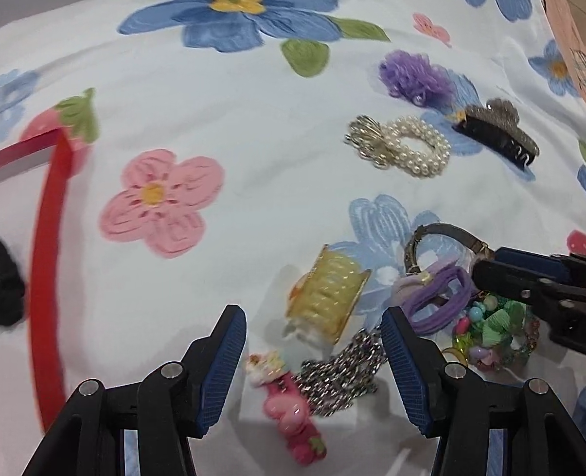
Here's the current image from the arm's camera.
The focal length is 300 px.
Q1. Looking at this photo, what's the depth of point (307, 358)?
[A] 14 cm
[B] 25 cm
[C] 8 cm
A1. [A]

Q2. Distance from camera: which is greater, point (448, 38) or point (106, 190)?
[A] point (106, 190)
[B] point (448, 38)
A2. [B]

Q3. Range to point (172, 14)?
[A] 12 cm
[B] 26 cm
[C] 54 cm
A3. [B]

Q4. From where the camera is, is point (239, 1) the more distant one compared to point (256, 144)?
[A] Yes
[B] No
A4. [A]

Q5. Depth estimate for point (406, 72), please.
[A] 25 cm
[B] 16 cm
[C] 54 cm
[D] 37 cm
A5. [A]

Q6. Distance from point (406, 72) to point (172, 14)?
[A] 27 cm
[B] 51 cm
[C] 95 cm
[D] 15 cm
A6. [A]

